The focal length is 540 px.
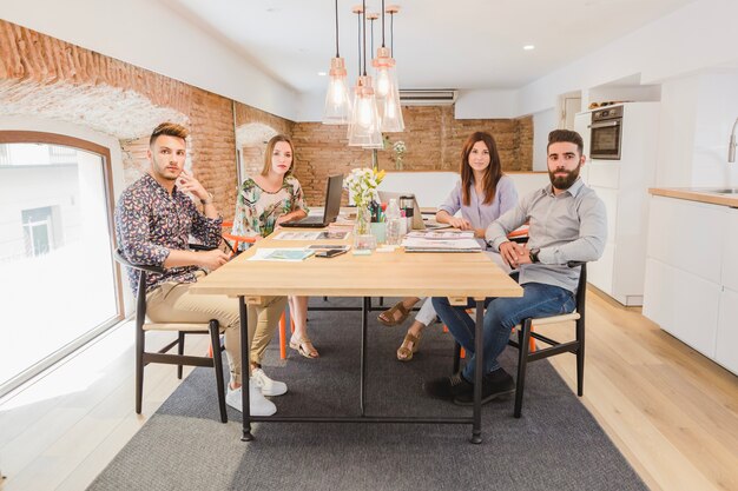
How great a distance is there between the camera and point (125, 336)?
3.91 metres

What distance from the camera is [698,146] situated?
4.25 m

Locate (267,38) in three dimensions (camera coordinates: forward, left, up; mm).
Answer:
(5336, 1007, 2049)

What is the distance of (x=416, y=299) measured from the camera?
12.9 ft

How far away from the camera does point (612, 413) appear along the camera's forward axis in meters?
2.66

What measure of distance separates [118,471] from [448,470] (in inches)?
52.5

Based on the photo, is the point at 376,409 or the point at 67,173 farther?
the point at 67,173

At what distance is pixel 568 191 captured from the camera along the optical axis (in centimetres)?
279

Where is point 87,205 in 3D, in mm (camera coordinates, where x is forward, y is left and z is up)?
(4098, 2133, 304)

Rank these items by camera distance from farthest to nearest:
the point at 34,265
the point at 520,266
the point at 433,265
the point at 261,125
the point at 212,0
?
1. the point at 261,125
2. the point at 212,0
3. the point at 34,265
4. the point at 520,266
5. the point at 433,265

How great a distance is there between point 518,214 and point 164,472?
2200 millimetres

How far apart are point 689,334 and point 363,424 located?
221 cm

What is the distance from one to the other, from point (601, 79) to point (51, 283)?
17.8ft

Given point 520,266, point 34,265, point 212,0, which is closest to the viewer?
point 520,266

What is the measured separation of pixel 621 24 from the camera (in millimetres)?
4738

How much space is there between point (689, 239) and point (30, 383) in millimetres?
4045

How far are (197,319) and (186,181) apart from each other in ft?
2.39

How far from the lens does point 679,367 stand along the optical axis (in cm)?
324

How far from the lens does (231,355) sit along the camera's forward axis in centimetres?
261

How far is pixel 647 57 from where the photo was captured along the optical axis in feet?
15.6

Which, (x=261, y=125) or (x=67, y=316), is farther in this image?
(x=261, y=125)

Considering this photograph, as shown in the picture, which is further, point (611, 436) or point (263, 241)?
point (263, 241)

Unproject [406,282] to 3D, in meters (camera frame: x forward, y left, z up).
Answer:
(2.06, -0.14, -0.14)
